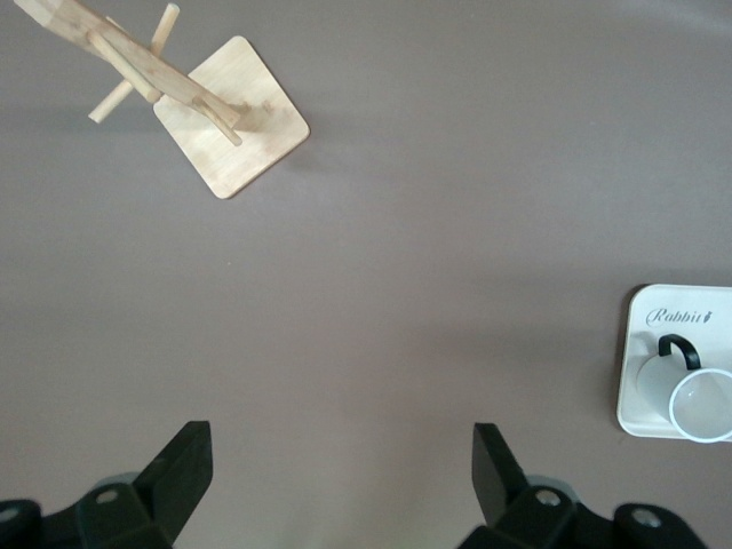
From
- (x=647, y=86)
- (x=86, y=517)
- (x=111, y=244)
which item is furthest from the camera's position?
(x=111, y=244)

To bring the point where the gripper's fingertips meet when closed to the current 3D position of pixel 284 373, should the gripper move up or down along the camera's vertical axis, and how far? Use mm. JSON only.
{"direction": "down", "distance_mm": 77}

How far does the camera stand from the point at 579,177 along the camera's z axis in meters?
0.599

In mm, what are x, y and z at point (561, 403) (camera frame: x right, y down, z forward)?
(277, 180, 639)

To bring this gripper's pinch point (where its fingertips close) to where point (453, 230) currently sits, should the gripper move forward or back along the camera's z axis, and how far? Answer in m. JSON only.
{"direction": "forward", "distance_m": 0.452}

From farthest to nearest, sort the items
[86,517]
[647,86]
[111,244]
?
[111,244] → [647,86] → [86,517]

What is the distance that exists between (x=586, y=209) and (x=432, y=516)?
503 mm

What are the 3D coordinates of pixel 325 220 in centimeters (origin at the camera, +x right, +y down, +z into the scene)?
(-6.2, -8.3, 62.3)

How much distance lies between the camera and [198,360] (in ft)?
2.161

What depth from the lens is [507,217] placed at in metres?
0.610

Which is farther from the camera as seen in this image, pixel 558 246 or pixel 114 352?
pixel 114 352

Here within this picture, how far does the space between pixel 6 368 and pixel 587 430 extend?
34.68 inches

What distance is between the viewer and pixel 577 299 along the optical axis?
2.033 feet

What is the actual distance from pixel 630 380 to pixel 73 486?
86.2 cm

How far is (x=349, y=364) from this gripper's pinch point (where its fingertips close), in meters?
0.488

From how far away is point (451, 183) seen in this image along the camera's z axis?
60.8 cm

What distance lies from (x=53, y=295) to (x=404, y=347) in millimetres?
529

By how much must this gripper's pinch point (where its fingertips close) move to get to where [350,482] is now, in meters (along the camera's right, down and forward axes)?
(-0.019, 0.246, 0.507)

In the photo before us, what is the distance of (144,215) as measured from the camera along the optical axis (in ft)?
2.083

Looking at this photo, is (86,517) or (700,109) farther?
(700,109)

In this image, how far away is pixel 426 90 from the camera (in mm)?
594

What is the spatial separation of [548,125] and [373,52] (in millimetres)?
254

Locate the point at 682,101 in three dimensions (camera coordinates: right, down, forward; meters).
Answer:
(0.412, -0.235, 0.579)

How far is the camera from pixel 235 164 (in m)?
0.609

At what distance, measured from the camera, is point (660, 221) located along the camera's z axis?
601 mm

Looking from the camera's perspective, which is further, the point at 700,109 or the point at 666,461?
the point at 666,461

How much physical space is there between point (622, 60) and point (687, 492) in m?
0.621
